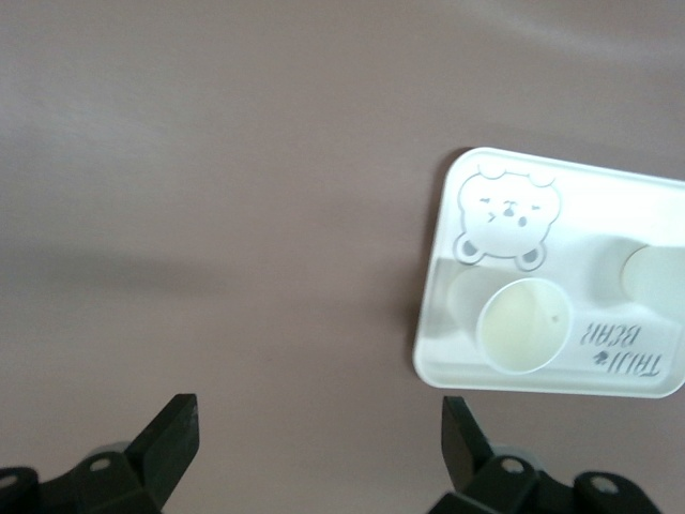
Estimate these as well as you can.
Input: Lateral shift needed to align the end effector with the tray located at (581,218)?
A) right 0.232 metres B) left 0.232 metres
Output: A) right 0.232 metres
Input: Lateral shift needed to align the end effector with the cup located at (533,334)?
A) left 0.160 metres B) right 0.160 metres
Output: B) right 0.160 metres
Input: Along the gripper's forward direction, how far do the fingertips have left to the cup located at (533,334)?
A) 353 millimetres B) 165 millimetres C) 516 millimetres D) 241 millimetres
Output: B) 165 millimetres
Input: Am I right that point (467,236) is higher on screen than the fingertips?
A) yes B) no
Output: A) yes
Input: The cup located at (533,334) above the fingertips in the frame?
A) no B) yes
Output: B) yes
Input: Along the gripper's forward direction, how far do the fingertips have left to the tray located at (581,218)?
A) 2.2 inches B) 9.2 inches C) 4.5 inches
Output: B) 9.2 inches
